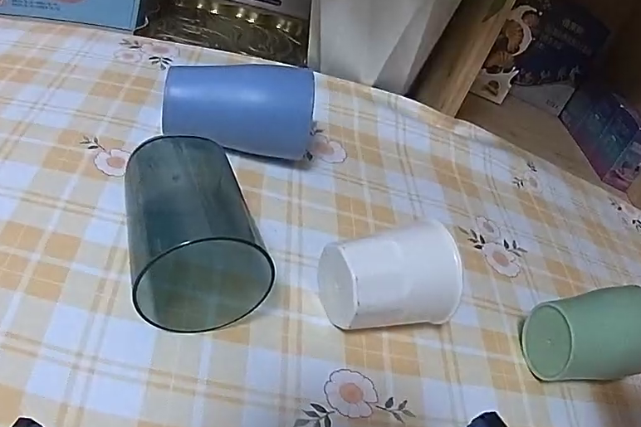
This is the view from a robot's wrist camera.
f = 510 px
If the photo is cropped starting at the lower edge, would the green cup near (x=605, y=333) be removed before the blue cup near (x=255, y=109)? yes
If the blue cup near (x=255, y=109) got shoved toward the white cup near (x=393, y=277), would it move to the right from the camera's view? yes
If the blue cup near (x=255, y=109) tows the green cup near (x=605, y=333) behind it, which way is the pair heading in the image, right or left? left
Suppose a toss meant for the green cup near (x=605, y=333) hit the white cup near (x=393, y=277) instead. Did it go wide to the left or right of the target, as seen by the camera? left
